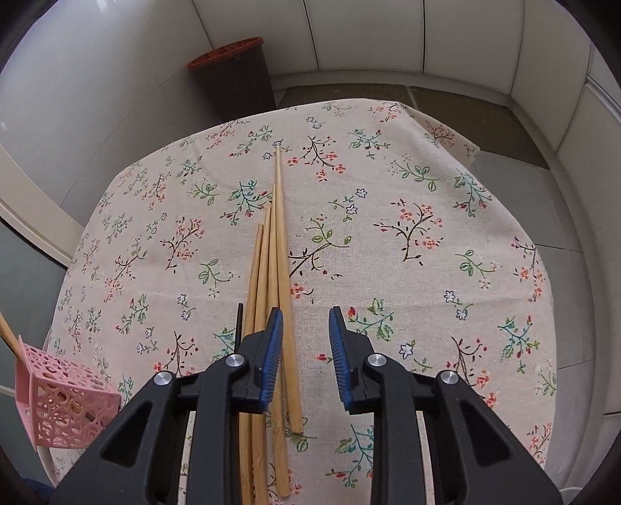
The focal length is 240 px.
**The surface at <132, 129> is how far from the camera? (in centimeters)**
45.2 cm.

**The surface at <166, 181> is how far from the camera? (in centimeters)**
25.1 cm.

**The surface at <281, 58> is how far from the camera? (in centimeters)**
68.6 cm.

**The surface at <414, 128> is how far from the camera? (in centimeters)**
19.8 cm.

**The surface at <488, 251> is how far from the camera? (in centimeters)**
14.6 cm.

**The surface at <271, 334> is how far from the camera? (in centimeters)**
9.0 cm.

